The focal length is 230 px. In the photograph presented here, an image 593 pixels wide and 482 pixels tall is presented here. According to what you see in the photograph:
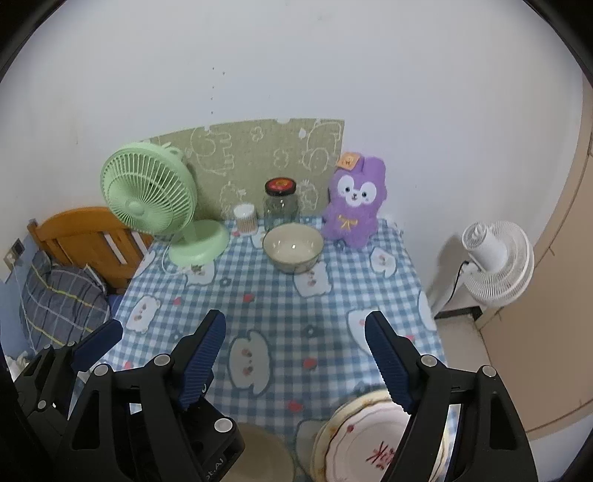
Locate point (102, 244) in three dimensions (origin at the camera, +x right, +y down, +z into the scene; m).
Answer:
(-0.767, -0.041, 0.667)

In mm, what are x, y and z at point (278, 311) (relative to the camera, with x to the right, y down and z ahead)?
(-33, 110, 432)

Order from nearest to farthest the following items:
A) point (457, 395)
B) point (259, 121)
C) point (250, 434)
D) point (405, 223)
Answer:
point (457, 395)
point (250, 434)
point (259, 121)
point (405, 223)

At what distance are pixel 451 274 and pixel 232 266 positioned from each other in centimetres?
88.4

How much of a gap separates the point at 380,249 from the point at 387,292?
0.413 feet

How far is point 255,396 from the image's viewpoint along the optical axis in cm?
31.5

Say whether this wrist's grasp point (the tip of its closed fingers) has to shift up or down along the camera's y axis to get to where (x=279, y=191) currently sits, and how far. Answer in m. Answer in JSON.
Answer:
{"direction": "up", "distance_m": 0.172}

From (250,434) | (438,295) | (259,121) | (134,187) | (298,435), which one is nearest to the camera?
(250,434)

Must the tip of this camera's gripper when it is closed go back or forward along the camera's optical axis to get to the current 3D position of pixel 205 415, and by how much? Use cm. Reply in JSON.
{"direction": "back", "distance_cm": 6.4}

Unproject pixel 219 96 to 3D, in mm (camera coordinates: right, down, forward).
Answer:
(-168, -352, 399)

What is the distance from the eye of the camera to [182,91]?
0.376 meters

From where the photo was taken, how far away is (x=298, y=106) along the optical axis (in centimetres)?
42.8

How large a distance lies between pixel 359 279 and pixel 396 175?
0.985ft

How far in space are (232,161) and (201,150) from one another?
3.51 inches

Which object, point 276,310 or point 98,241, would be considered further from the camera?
point 98,241

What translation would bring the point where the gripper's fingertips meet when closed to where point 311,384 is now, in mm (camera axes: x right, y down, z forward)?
(25, 175, 199)

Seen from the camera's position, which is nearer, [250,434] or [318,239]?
[250,434]

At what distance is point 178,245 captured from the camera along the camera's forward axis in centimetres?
54.2

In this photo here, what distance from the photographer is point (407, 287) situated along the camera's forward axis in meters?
0.454

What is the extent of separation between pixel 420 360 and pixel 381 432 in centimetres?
28.7

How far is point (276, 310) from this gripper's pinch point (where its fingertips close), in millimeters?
315

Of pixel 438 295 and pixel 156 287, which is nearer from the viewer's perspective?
pixel 156 287

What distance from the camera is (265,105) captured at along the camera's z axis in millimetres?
424

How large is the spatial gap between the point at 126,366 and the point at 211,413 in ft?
1.415

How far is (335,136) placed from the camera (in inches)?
18.82

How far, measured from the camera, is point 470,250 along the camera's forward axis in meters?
0.507

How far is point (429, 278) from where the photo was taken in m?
0.847
